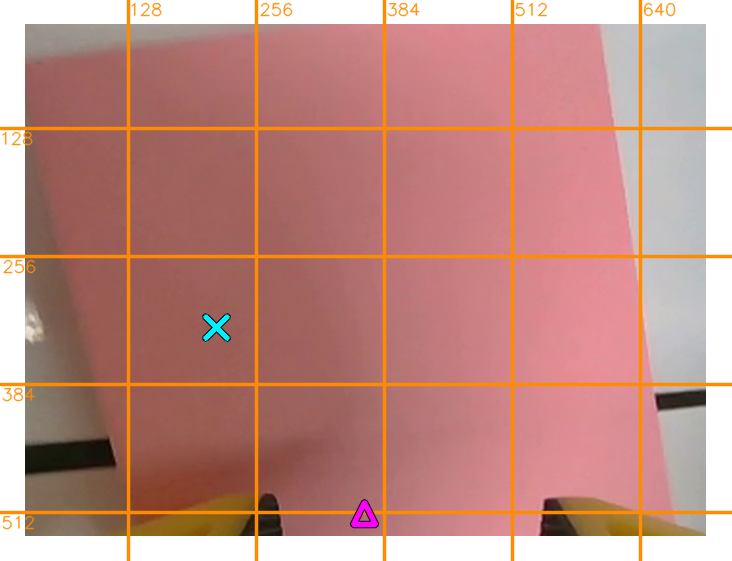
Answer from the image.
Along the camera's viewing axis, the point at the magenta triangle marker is 0.116 metres out.
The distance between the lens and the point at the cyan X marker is 0.103 metres.
